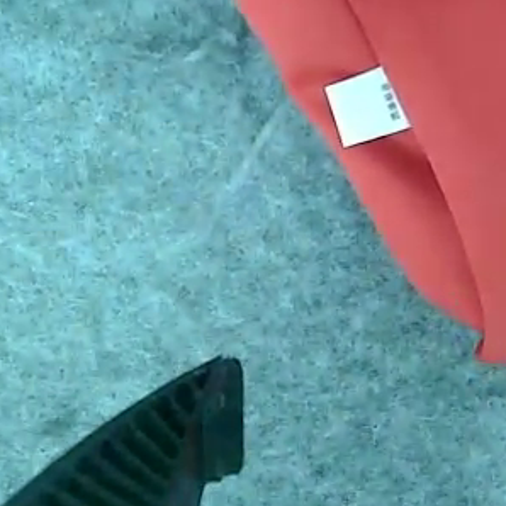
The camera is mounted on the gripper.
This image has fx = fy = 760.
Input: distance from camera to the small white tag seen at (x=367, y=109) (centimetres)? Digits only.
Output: 17.0
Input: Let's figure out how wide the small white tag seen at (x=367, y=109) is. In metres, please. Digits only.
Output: 0.014
